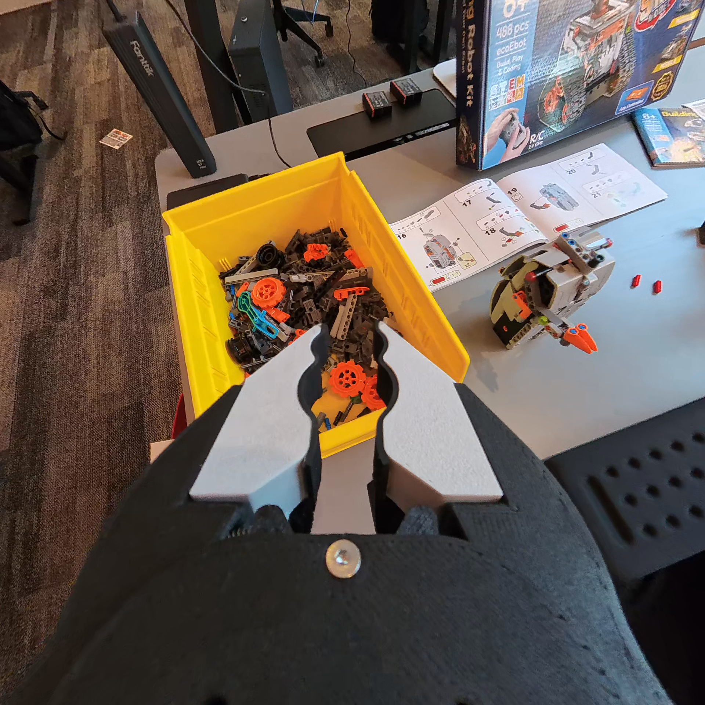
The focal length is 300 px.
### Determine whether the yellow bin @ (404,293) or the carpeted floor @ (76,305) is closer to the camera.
Going with the yellow bin.

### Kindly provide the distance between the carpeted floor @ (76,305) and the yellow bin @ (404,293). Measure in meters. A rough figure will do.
The distance is about 1.66 m.

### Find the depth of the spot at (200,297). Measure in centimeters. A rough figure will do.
Looks like 32 cm.

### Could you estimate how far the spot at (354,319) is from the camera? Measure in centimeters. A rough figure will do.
The spot at (354,319) sits about 34 cm away.

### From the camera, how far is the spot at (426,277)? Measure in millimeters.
Looks like 380 mm.

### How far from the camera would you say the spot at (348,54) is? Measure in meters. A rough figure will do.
The camera is 1.94 m from the spot at (348,54).

